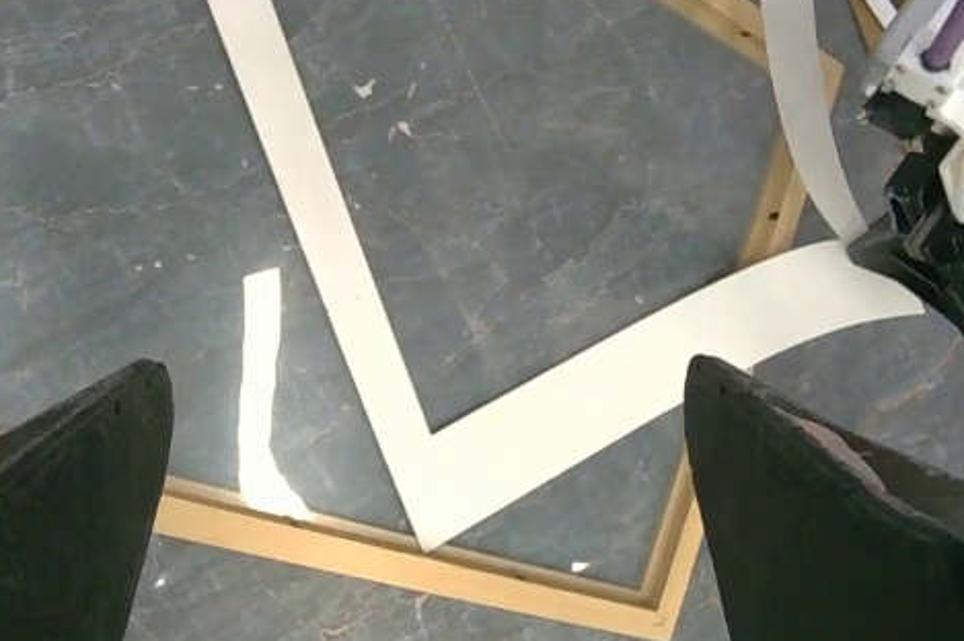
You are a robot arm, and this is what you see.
Find: distance between gripper tips and the pane seen at (545, 124). Measure in m. Answer in a sentence. The gap is 0.307 metres.
